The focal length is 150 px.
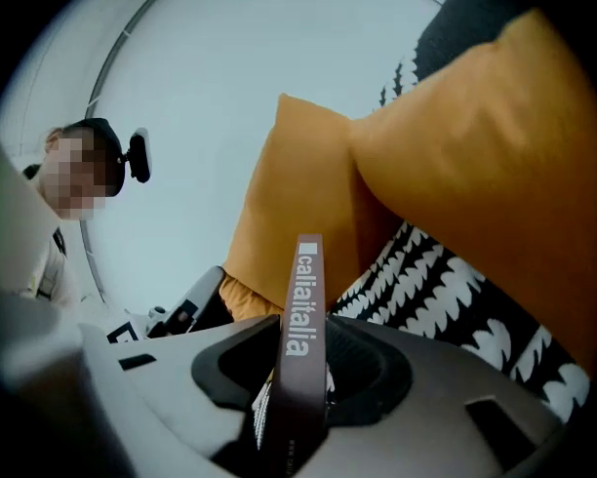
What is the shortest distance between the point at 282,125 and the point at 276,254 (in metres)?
0.267

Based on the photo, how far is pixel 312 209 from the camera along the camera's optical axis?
0.906ft

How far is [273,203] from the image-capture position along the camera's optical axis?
11.50 inches

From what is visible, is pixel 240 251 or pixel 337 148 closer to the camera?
pixel 337 148

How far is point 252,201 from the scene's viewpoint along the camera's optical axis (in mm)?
307

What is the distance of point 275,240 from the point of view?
0.305 meters

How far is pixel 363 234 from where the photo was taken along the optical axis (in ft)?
0.882

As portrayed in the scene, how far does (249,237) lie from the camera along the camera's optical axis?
0.325 meters

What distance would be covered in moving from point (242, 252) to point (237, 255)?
0.027 m

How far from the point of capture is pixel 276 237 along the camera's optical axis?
303mm

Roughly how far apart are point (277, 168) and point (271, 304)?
0.349 meters

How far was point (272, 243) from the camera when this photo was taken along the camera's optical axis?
30.8 cm

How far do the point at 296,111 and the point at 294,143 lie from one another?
0.075m

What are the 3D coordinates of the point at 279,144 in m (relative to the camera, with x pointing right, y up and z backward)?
(-0.038, 0.186, -0.263)

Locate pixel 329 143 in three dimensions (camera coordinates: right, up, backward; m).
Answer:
(0.056, 0.177, -0.243)

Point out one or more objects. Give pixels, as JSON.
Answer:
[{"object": "book", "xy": [303, 304]}]

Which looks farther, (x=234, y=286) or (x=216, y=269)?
(x=234, y=286)

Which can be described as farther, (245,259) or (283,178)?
(245,259)
